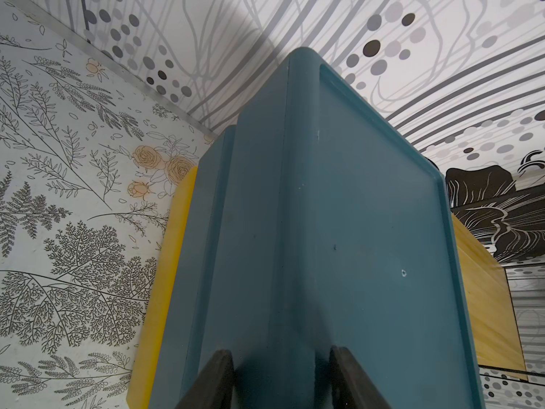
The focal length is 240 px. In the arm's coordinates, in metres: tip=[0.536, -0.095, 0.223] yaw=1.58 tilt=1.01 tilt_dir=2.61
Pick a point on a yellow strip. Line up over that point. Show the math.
Yellow strip: at (138, 381)
Spot straight below the gripper: (277, 358)
Gap right in the picture ≈ -0.011 m
Gap up in the picture ≈ -0.033 m
Picture right, in the arm's axes = (cos(yaw), sin(yaw)) = (cos(1.58), sin(1.58)) = (-0.009, 1.000)
Picture up, in the arm's axes = (-sin(yaw), cos(yaw)) = (-1.000, -0.009)
Move = gap right * picture right + gap up * picture up = -0.011 * (-0.009, 1.000) + (-0.033) * (-1.000, -0.009) = (0.033, -0.011) m
Goal = tip + move = (0.536, -0.095) + (0.033, -0.011) = (0.569, -0.106) m
Distance to move = sqrt(0.033^2 + (-0.011)^2) = 0.035 m
Lined up to begin with (within 0.02 m)? 0.035 >= 0.02, so no
